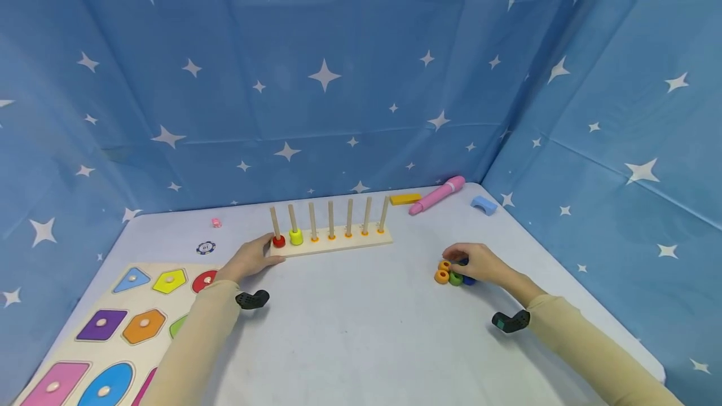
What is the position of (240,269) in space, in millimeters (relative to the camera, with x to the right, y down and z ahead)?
(-208, 133, 478)

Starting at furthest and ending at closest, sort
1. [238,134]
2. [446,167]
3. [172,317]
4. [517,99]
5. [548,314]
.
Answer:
[446,167]
[517,99]
[238,134]
[172,317]
[548,314]

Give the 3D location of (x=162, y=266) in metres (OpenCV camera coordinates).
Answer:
(-0.410, 0.150, 0.560)

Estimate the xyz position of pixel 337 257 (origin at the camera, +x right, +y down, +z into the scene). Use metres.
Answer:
(-0.043, 0.140, 0.609)

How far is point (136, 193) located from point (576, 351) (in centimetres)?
91.2

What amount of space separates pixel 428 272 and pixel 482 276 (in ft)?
0.39

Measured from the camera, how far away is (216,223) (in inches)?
26.15

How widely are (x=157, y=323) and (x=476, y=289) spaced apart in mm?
607

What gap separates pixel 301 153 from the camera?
64.8cm

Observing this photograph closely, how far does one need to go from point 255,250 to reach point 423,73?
0.54 meters

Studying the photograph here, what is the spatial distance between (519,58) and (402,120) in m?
0.29

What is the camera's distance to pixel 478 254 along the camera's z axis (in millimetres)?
506

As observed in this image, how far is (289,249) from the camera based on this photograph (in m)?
0.61

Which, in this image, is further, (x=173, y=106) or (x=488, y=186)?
(x=488, y=186)

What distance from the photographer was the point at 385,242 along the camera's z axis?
64.7 centimetres

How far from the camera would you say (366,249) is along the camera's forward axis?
2.079ft

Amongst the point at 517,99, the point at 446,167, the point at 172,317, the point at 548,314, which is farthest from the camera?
the point at 446,167

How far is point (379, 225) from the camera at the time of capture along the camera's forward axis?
669 millimetres

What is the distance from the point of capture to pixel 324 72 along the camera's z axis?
511mm

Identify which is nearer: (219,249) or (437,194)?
(219,249)

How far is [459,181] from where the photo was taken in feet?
2.63

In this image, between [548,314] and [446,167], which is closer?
[548,314]

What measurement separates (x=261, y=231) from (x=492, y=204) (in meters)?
0.63
